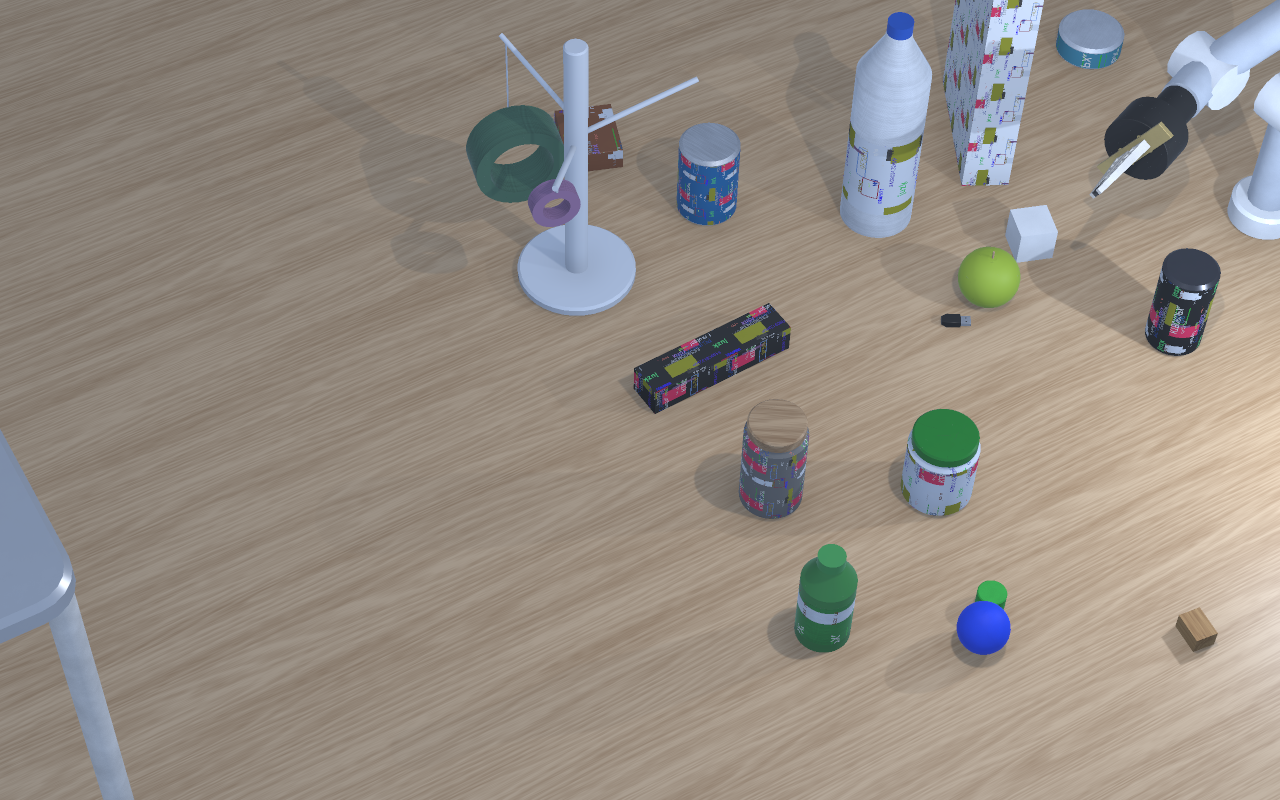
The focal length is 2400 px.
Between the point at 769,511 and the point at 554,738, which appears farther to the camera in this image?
the point at 769,511

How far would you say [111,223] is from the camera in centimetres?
292.3

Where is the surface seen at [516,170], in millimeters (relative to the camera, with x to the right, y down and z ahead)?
(-146, -271, 2835)

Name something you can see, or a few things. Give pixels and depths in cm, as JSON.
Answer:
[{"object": "bottle", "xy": [886, 132], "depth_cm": 279.3}, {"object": "block", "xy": [1196, 629], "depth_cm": 254.8}]

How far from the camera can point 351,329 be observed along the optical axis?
2822 millimetres

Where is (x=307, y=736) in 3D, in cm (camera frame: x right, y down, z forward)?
(-34.2, 34.6, 247.0)

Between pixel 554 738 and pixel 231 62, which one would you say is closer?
pixel 554 738

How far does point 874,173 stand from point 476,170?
1.552 ft

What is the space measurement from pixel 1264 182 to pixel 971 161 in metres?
0.351

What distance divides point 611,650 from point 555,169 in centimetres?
59.7

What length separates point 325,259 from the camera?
2.892 metres

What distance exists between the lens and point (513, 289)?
2.866 metres

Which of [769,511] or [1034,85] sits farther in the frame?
[1034,85]

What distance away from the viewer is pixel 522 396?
2.762 meters

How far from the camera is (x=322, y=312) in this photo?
9.310 ft

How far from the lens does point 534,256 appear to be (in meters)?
2.882

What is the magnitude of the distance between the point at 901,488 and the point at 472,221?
2.110ft

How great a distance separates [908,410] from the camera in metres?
2.759
